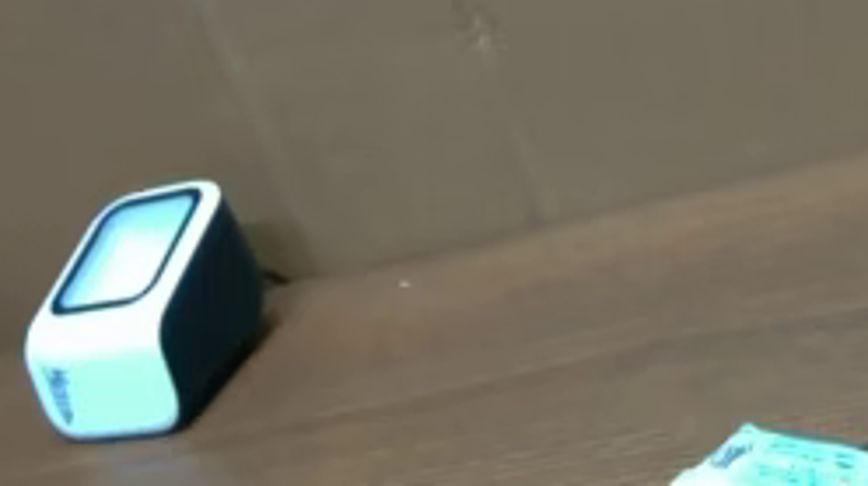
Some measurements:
To move the white barcode scanner at (152, 316) toward the middle of the image, do I slide it left or right?
=> right
Should the camera swing right or left to bring the white barcode scanner at (152, 316) toward the centre of the view?
=> left
